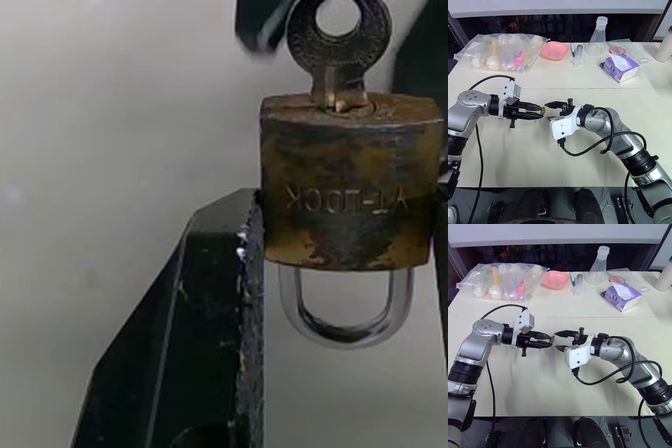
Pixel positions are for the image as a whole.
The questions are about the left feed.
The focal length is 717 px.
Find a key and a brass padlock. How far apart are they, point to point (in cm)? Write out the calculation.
Key: pixel (336, 40), depth ≈ 9.4 cm
Brass padlock: pixel (349, 177), depth ≈ 9.3 cm
Offset in the image plane ≈ 1.8 cm
Depth offset = 9.4 − 9.3 = 0.1 cm
Total distance = √(offset in the image plane² + depth offset²) = √(1.8² + 0.1²) = 1.8 cm
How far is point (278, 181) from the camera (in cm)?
9.7
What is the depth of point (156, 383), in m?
0.06
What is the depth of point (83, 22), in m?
0.25
